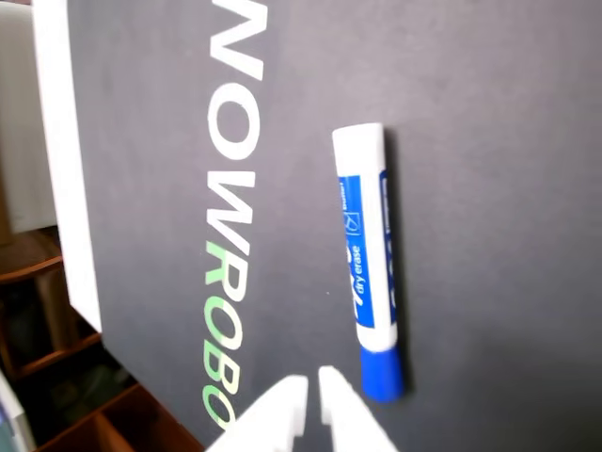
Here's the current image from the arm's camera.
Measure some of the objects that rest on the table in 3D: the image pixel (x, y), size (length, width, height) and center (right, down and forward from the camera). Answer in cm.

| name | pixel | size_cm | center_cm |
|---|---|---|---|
| blue dry erase marker | [359, 155] | [11.6, 1.6, 1.7] | [3.1, 1.9, 13.7] |

